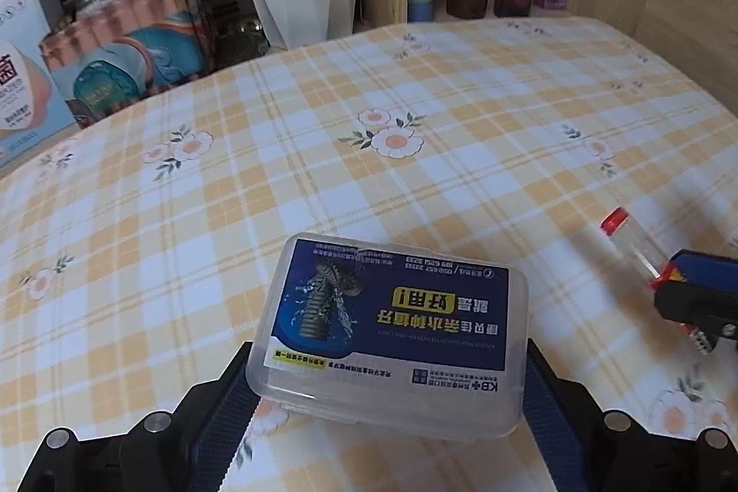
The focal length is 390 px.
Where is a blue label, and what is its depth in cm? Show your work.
Pixel: (348, 299)
Edges: (283, 294), (506, 324)
Size in pixels = √((506 − 283)² + (324 − 294)²) = 225 px
Real size ≈ 6.4 cm
Distance = focal length × real size / size in pixels = 390 × 6.4 / 225 = 11.1 cm
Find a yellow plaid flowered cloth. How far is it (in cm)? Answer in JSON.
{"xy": [105, 279], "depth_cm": 21.4}
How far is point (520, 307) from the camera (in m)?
0.105
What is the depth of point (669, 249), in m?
0.227
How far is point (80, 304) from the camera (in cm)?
20.1
